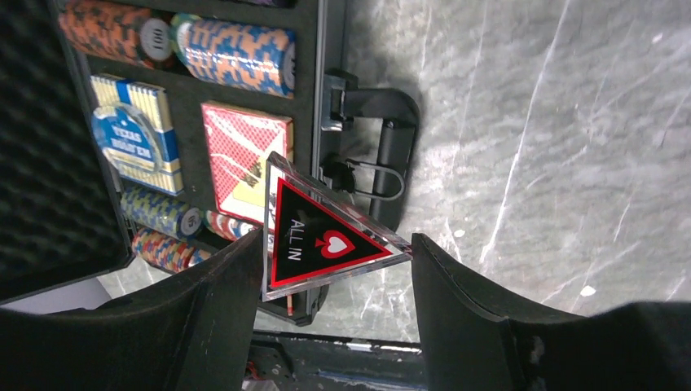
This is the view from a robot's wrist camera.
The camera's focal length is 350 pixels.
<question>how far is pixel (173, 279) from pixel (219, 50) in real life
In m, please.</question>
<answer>approx 0.161 meters</answer>
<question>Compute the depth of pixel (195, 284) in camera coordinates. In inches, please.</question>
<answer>It's roughly 3.4 inches from the lens.</answer>
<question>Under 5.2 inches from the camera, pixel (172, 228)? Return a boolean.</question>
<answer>false</answer>
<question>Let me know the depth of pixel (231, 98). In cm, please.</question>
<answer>Looks like 24.0 centimeters.</answer>
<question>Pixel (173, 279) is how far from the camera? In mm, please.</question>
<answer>The camera is 91 millimeters from pixel (173, 279).</answer>
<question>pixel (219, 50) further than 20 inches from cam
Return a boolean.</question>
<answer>false</answer>
